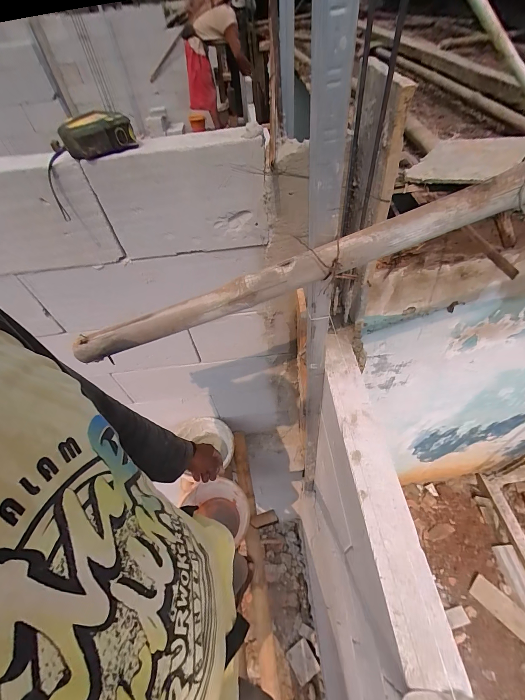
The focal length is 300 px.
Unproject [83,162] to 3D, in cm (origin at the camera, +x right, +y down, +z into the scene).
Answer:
(-31.1, -32.7, 52.8)

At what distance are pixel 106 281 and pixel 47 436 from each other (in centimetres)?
63.2

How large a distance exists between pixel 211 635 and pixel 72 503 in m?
0.198

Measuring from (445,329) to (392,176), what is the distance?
0.840 meters

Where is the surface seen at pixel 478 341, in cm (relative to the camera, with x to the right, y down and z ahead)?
(87.6, -3.4, 122.8)

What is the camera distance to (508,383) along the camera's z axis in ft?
5.255

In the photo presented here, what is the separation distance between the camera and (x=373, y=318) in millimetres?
1036

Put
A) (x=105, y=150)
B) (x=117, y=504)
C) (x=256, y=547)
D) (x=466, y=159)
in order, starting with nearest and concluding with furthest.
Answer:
(x=117, y=504) < (x=105, y=150) < (x=466, y=159) < (x=256, y=547)

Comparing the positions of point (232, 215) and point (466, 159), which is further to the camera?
point (466, 159)

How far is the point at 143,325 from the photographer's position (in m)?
0.475

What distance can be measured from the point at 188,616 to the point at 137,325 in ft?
1.214

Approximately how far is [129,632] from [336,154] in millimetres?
463

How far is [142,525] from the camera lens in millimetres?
244

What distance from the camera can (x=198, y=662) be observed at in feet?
0.805

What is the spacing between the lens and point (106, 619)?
0.176 m

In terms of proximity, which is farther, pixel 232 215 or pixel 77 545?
pixel 232 215

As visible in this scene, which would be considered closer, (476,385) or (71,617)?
(71,617)

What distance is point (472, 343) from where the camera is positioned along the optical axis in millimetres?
1229

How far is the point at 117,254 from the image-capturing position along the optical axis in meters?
0.671

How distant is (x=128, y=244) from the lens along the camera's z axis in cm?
65.2

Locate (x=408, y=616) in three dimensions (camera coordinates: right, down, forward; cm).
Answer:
(19.8, 36.2, 41.2)

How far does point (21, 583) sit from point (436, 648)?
49.9 centimetres

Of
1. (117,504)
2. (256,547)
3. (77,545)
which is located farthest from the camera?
(256,547)
